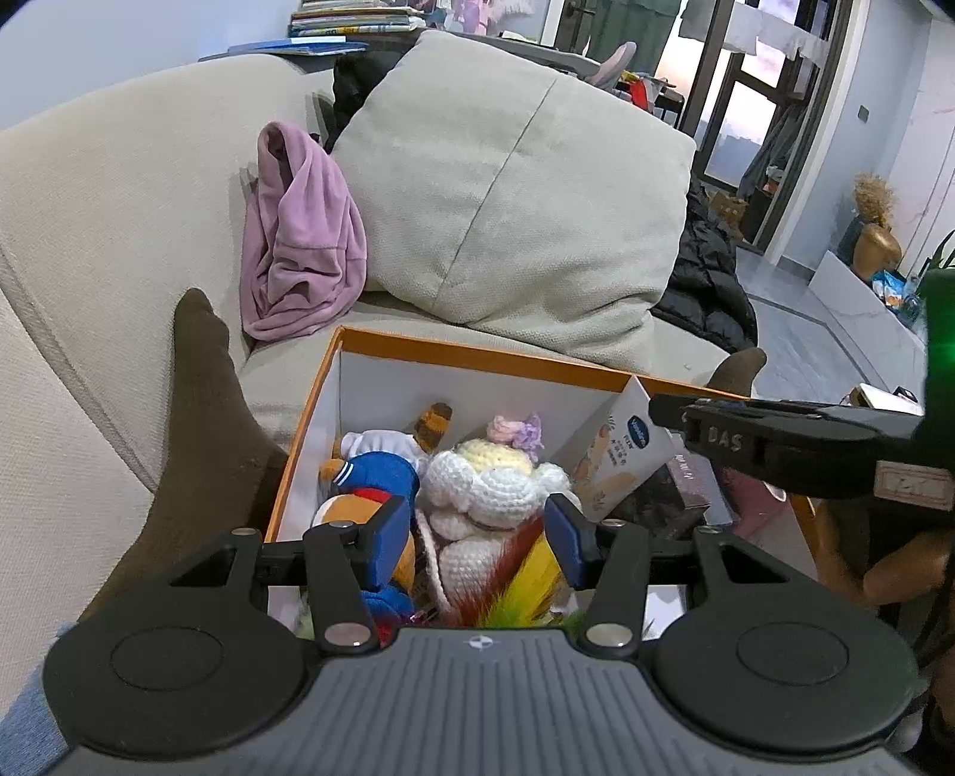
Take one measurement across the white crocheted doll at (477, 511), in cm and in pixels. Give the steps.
True size: about 8.8 cm
Opposite edges: (424, 546), (553, 464)
Size in pixels = sqrt((553 - 424)^2 + (546 - 464)^2) = 153 px
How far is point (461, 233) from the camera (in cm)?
41.5
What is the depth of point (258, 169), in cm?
39.5
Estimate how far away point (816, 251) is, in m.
2.14
